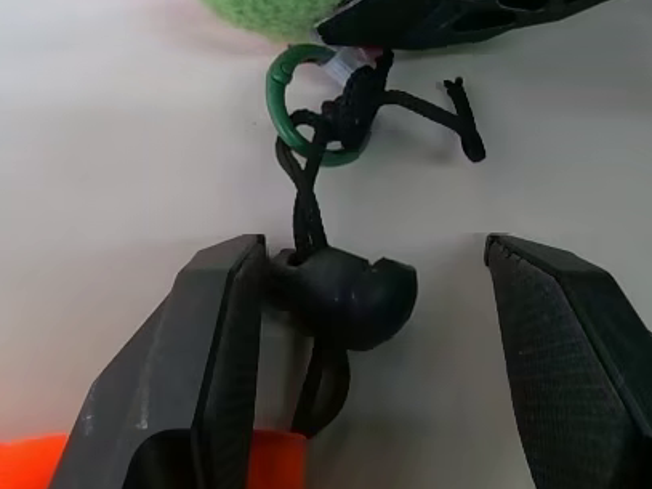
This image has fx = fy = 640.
The Euclidean distance from the surface at (372,470) to the surface at (114,387) measures 4 centimeters.
Along the camera's viewing axis, the surface at (383,460) is 9 centimeters out.
In the depth comparison of the surface at (301,76) and the surface at (273,433), the closer one is the surface at (273,433).
